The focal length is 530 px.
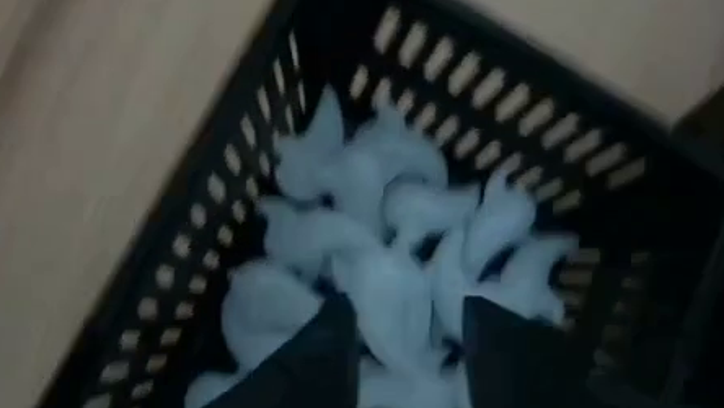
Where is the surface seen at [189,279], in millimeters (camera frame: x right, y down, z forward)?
(-39, 18, 121)

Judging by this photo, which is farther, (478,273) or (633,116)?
(478,273)

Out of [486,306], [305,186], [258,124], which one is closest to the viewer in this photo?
[486,306]

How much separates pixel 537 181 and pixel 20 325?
0.145 m

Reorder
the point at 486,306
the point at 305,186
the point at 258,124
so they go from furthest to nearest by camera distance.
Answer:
the point at 305,186
the point at 258,124
the point at 486,306

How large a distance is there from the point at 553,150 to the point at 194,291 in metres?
0.097

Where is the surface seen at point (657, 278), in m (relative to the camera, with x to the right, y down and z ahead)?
(0.075, 0.019, 0.131)

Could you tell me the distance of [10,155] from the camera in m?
0.144

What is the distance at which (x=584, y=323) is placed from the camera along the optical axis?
0.477 ft

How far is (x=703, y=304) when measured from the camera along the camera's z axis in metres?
0.117

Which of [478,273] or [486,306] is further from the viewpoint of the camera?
[478,273]

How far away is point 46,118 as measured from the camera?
0.484 feet

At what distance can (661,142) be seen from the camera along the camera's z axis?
0.386 ft

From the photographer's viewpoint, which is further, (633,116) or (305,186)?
(305,186)

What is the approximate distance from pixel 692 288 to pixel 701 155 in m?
0.031

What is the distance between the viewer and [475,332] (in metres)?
0.095

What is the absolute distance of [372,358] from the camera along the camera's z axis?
141 mm

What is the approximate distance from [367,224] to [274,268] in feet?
0.090

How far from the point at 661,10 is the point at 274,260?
16.2 cm

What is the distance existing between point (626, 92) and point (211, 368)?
15.9cm

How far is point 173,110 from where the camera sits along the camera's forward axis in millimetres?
154

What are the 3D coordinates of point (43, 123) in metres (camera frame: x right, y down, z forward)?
(-0.087, -0.022, 0.147)

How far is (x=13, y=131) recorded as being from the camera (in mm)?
146
